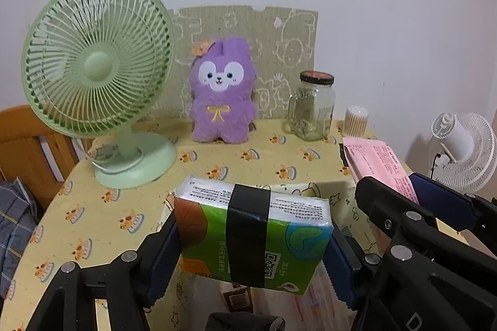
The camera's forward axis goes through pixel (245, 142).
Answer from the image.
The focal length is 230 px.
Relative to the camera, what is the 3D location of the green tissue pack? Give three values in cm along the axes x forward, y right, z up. (9.1, 0.4, -3.5)
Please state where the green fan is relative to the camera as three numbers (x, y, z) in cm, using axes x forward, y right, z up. (20.2, -17.1, 9.5)
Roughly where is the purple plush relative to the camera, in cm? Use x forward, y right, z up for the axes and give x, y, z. (42.2, -5.0, 11.4)
